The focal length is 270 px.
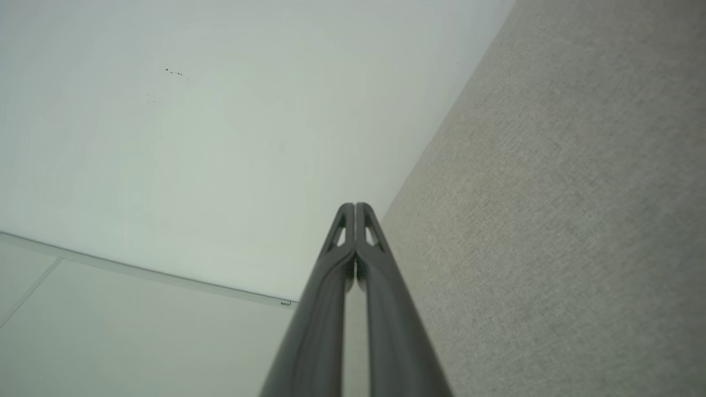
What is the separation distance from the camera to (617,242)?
137 mm

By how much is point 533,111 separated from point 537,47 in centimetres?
7.2

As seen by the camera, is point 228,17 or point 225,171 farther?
point 225,171

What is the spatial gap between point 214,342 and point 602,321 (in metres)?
0.89

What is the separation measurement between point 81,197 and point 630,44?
108.8 centimetres

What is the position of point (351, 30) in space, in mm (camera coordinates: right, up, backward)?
(-1, 304, -488)

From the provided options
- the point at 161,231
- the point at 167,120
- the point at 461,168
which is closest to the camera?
the point at 461,168

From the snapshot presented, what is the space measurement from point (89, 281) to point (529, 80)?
110.2cm

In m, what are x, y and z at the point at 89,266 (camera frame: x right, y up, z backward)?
(-0.787, -0.213, -0.771)

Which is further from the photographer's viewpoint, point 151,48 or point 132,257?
point 132,257

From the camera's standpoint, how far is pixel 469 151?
0.29 metres

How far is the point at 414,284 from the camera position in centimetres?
31.5

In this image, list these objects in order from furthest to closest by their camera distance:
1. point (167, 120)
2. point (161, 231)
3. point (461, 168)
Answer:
point (161, 231), point (167, 120), point (461, 168)

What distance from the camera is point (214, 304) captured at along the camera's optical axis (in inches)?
33.38

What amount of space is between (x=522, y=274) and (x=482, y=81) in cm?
24.4

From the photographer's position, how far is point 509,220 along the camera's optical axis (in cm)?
20.9

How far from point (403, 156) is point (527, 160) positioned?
0.43 m

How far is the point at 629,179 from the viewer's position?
0.14 meters

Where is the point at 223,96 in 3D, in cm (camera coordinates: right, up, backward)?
(-27.2, 21.0, -56.6)

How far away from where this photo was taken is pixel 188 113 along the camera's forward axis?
571mm

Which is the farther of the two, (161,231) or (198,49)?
(161,231)

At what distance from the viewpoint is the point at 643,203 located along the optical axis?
0.13 meters

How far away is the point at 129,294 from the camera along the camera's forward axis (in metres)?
0.76
